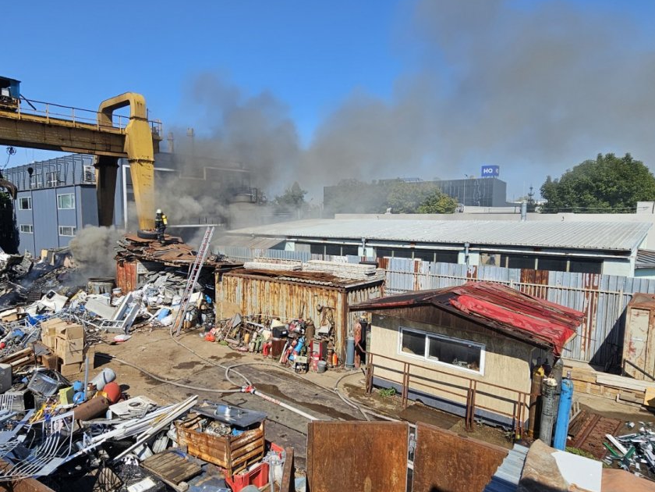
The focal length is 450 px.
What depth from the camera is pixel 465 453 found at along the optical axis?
4849 millimetres

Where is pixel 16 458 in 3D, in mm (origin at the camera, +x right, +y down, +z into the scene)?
(-3771, 2572, 5011)

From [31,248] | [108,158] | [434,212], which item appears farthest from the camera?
[434,212]

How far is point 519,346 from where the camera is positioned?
27.9 feet

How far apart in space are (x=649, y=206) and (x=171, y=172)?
1391 inches

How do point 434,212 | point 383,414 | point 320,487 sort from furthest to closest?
1. point 434,212
2. point 383,414
3. point 320,487

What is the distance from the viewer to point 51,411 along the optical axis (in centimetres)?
720

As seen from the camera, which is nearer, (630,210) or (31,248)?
(31,248)

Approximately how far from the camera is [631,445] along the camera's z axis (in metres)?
8.08

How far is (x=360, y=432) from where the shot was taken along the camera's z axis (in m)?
5.16

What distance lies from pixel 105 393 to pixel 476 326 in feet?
23.8

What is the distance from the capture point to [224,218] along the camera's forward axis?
29778 mm

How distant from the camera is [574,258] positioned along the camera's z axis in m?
14.4

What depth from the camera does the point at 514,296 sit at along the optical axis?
10.4 m

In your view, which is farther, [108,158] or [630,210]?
[630,210]

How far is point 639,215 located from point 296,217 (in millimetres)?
24405

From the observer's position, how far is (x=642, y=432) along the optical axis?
859 cm

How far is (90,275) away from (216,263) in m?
10.6

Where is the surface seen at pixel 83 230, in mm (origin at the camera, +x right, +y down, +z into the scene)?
(-13018, -816, 22712)

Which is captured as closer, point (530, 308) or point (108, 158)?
point (530, 308)

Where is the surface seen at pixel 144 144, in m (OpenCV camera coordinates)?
(-7.93, -4.39, 18.78)

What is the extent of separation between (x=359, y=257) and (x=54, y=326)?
1034 centimetres

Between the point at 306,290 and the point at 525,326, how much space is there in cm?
613
